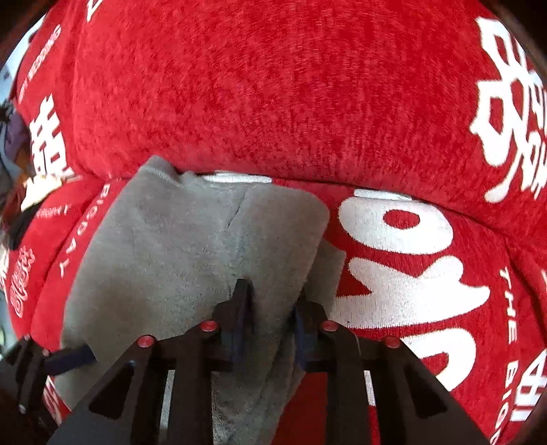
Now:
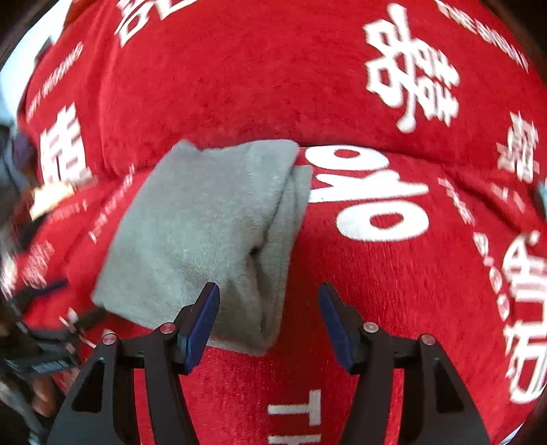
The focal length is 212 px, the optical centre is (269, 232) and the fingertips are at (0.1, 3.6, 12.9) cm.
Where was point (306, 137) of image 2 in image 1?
[344, 177]
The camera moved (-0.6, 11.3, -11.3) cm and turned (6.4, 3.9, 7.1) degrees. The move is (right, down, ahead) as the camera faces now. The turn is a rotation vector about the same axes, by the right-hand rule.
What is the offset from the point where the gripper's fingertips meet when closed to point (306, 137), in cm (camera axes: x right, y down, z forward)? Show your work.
In image 1: (344, 177)
Lens distortion: too large to triangulate
Depth by eye ≈ 30.0 cm
Right of the camera ≈ 5.6 cm
Down from the camera ≈ -14.8 cm
From the fingertips = (right, down, depth) − fingertips = (5.6, -14.8, 30.0) − (0.1, 3.6, 12.9) = (5.5, -18.4, 17.1) cm
Is that point where the fingertips would close? no
